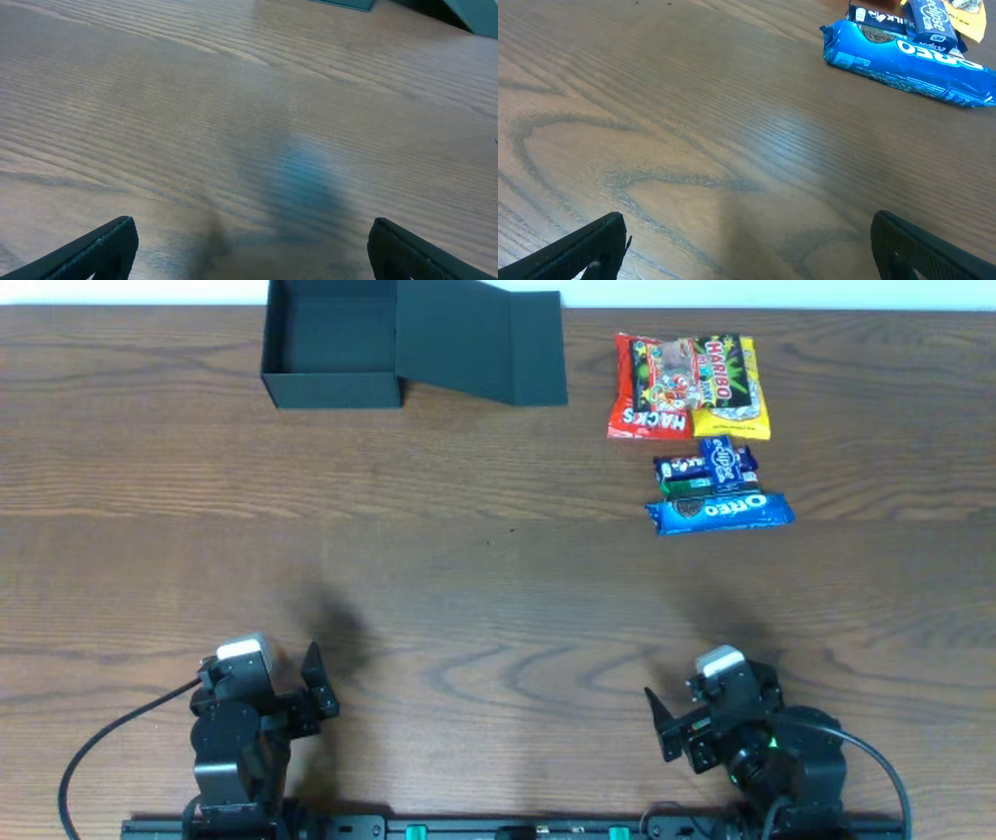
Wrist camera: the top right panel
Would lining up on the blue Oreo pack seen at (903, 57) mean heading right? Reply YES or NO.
YES
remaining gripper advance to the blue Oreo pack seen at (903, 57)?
6.9 inches
